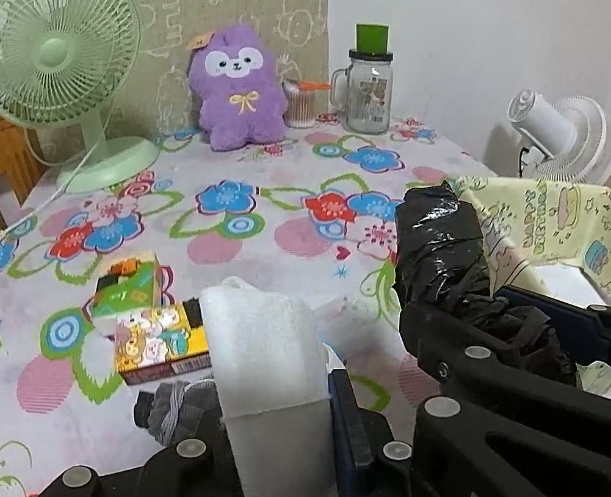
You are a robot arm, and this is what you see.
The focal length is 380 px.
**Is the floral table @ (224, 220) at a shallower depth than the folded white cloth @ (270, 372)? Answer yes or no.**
No.

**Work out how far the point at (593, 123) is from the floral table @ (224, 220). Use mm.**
Close to 794 mm.

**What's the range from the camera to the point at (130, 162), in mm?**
That's 498 mm.

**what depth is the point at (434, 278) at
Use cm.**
Its depth is about 12.9 cm.

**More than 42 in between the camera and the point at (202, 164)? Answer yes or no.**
No.

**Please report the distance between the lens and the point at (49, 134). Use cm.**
Roughly 55.4 cm.

